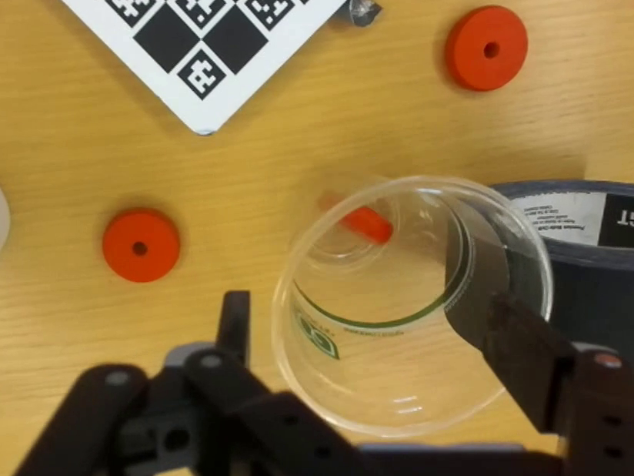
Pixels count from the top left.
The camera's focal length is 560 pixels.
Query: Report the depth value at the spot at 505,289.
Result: 20.7 cm.
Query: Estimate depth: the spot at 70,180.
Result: 25.7 cm.
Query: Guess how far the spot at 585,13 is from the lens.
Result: 27.9 cm.
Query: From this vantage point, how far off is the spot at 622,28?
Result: 28.6 cm.
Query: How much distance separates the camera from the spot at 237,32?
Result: 23.3 cm.
